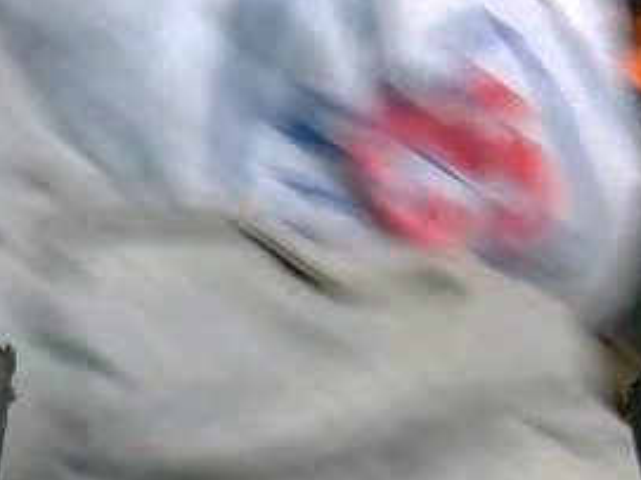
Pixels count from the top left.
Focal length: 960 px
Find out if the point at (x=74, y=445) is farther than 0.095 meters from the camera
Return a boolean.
true
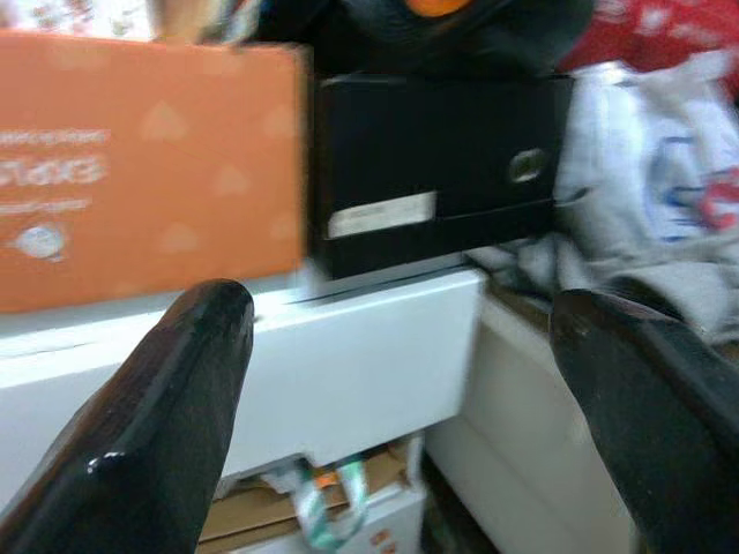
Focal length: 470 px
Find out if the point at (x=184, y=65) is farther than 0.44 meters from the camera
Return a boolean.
false
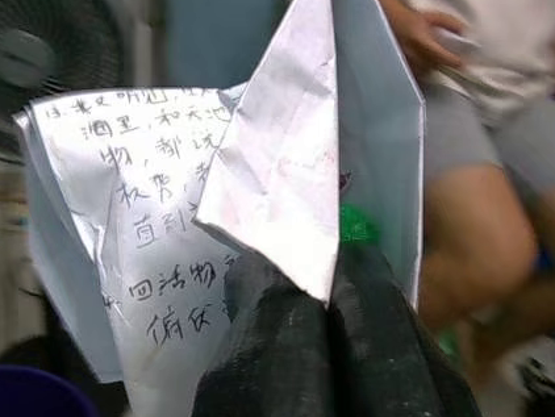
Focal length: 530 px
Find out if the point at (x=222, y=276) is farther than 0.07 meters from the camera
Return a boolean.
true
